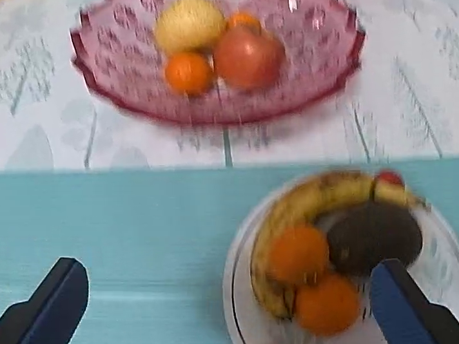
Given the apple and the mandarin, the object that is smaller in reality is the mandarin.
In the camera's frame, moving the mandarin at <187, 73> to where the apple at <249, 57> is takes 56 mm right, 13 mm up and 7 mm back.
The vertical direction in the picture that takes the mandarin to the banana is down.
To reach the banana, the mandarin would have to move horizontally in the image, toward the right.
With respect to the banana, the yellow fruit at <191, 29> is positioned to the left in the frame.
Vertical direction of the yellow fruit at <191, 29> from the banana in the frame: up
